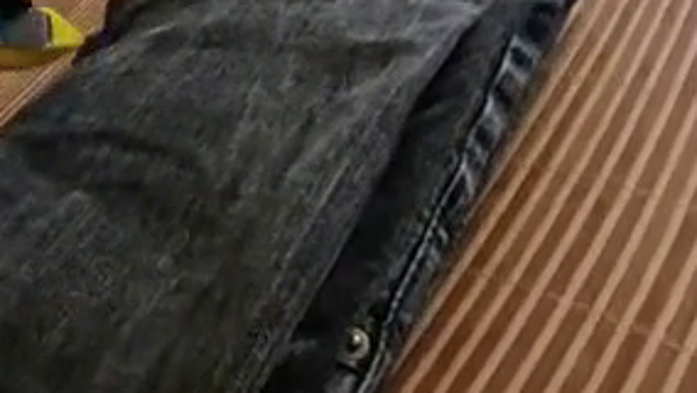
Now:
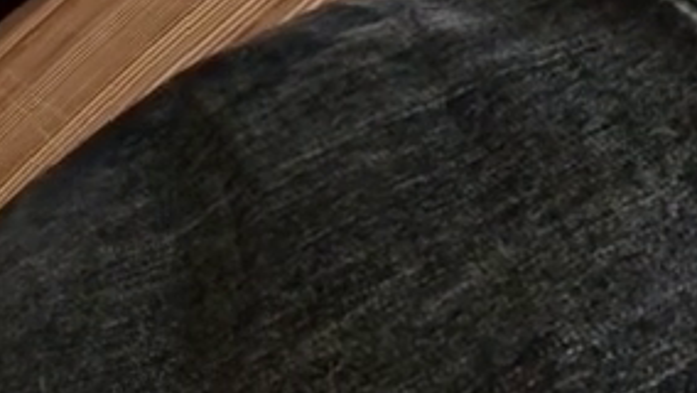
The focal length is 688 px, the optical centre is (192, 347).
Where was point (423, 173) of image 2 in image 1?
[207, 181]
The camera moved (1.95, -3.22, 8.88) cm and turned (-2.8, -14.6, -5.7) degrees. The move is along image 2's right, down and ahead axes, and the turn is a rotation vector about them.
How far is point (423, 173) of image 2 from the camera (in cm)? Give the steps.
Same point in image 1: (207, 181)
Lens distortion: too large to triangulate
Estimated depth ~ 22.6 cm
